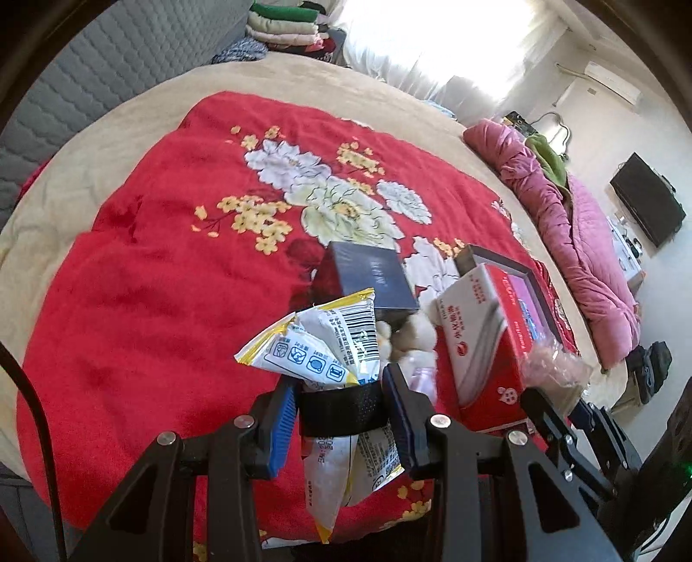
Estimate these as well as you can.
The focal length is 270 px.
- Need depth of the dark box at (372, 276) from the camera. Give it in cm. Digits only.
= 23.2
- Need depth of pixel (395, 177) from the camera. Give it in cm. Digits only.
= 47.3
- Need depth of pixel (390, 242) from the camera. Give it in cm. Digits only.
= 35.5
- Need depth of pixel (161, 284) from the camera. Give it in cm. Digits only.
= 19.7
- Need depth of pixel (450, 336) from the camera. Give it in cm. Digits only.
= 29.4
